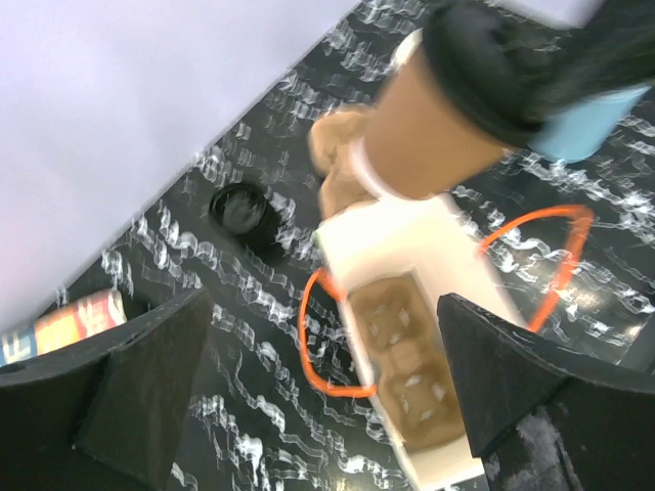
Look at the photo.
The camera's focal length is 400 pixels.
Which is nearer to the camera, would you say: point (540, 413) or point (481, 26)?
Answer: Point (540, 413).
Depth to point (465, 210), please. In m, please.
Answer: About 0.615 m.
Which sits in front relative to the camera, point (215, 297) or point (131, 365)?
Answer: Point (131, 365).
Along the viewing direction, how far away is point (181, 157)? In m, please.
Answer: About 0.688 m.
